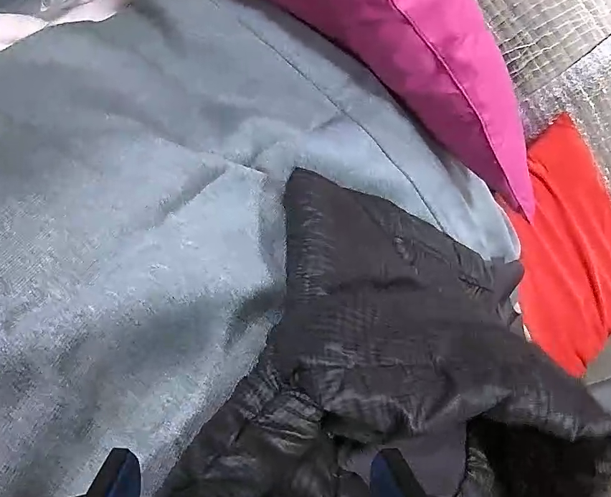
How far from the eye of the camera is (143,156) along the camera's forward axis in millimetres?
229

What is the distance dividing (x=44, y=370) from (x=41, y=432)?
0.073 ft

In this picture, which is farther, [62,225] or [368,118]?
[368,118]

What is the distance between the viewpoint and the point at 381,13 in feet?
0.83

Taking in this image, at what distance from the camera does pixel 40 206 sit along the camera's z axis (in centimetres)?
16.8

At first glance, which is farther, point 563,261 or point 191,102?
point 563,261

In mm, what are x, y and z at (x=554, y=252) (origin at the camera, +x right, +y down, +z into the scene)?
(472, -15, 743)

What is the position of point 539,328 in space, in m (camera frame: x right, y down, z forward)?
(0.437, 0.126, 0.728)

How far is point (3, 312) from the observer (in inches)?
5.12

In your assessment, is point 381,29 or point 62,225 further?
point 381,29

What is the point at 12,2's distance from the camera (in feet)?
0.76

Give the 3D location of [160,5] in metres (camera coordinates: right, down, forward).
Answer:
(-0.099, -0.188, 0.283)

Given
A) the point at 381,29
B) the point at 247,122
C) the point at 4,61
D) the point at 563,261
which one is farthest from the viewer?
the point at 563,261

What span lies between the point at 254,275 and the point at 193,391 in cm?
8.0

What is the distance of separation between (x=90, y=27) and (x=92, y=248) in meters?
0.21

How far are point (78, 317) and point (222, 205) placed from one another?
115 mm

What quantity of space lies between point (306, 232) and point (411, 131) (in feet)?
0.58

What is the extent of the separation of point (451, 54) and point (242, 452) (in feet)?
0.91

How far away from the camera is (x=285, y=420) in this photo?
162 millimetres

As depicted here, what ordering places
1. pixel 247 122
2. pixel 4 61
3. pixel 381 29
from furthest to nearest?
1. pixel 247 122
2. pixel 381 29
3. pixel 4 61

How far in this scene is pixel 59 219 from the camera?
17.0cm

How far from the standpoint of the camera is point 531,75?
77.2cm

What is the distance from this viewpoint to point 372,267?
257 millimetres
